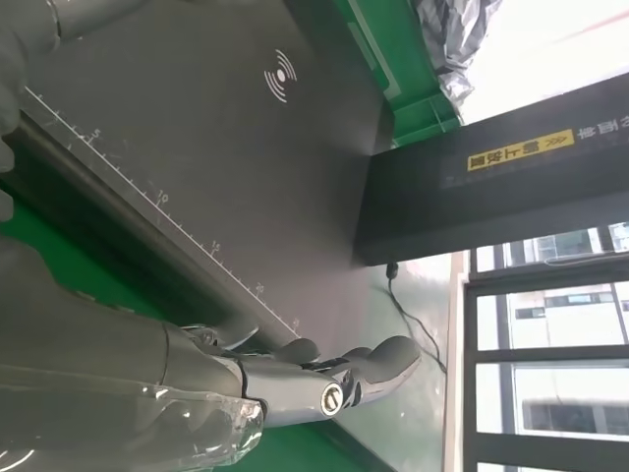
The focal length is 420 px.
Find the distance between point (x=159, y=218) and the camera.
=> Point (x=159, y=218) sits about 25.0 cm away.
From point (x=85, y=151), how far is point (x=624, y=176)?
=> 37.6 cm or so.
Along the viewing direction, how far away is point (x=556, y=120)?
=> 40.4 cm from the camera.
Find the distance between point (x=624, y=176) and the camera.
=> Approximately 33.0 cm.
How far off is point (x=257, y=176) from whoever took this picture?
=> Around 33.5 cm.
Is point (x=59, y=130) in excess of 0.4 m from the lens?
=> no
